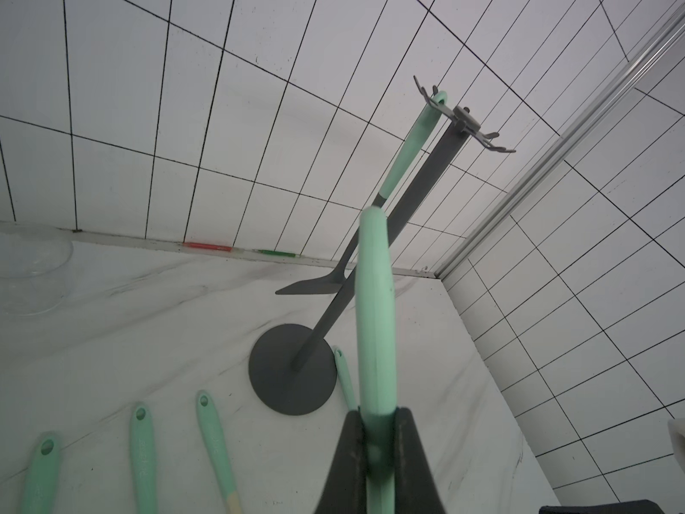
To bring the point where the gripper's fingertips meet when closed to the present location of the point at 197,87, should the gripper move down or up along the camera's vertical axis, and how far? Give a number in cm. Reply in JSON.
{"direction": "up", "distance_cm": 25.5}

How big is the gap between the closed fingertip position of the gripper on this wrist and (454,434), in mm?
532

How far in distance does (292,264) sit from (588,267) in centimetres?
60.3

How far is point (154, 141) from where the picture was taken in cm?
43.7

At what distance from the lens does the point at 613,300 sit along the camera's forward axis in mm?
489

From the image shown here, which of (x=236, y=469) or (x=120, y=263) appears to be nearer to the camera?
(x=236, y=469)

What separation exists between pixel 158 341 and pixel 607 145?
84.2 cm

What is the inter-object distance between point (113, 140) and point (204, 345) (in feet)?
0.92

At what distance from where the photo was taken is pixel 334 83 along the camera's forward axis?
1.394ft

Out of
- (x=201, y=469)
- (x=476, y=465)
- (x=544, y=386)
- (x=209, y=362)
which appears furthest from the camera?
(x=544, y=386)

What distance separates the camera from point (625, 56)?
476mm

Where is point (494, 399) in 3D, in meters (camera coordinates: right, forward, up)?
(0.350, 0.620, -0.306)

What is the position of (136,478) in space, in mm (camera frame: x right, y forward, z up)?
(-200, 313, -204)

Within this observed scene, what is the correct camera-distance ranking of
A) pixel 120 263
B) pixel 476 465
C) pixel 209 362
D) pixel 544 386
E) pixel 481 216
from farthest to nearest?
1. pixel 481 216
2. pixel 544 386
3. pixel 476 465
4. pixel 120 263
5. pixel 209 362

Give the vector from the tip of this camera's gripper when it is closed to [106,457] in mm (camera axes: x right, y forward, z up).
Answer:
(-242, 223, -134)

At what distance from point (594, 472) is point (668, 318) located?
0.992ft

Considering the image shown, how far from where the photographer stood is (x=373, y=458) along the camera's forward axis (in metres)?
0.08

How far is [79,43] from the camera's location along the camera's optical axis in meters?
0.35

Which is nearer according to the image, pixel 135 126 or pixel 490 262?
pixel 135 126

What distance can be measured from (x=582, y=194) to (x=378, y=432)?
709 millimetres

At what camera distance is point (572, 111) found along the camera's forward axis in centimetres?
53.8

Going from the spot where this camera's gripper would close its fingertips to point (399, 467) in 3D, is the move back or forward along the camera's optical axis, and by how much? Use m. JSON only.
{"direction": "back", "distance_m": 0.026}

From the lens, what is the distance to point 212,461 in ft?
1.14

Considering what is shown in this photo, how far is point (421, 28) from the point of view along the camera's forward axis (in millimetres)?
392

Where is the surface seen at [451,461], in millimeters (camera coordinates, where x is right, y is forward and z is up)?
(190, 476, -330)

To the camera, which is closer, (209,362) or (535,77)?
(209,362)

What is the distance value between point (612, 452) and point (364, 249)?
0.71 metres
